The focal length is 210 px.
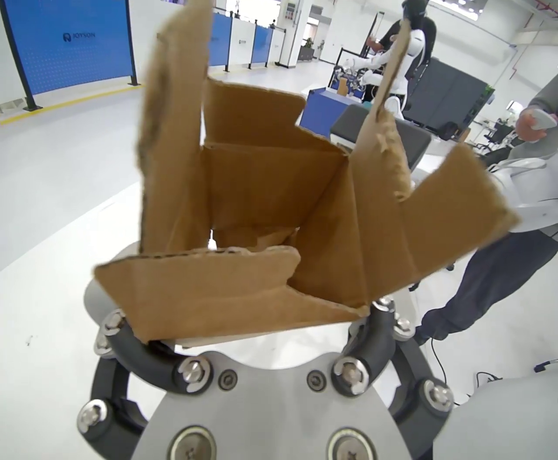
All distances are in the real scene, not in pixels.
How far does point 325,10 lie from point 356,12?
84.0 cm

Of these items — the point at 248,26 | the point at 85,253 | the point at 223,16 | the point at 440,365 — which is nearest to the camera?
the point at 85,253

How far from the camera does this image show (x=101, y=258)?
0.346 metres

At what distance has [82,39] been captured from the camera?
1.936 meters

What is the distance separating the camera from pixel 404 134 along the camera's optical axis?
5.32 inches

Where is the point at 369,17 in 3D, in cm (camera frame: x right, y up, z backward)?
(251.9, 552.2, -487.0)

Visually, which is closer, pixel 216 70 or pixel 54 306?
pixel 54 306

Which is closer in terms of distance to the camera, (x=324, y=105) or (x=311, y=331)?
(x=311, y=331)

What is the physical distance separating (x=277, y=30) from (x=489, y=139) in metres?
5.861

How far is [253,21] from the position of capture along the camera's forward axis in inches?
179.53

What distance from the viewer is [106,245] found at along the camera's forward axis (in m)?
0.364

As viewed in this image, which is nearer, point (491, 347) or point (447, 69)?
point (491, 347)

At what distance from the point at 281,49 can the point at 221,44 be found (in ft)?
8.931

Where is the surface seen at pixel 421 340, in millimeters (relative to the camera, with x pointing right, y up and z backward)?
(769, -541, -1022)

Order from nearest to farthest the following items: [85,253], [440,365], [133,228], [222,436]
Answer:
[222,436] < [85,253] < [133,228] < [440,365]

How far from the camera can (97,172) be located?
56.89 inches

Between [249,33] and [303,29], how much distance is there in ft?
6.202

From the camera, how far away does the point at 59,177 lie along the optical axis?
1.321 metres

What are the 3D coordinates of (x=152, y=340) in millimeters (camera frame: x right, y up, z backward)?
(-39, -36, -68)

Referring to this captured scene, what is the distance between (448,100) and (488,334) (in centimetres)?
501.8

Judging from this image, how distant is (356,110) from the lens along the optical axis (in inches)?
6.01

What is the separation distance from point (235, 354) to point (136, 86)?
3.799 metres

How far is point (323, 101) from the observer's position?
1149mm
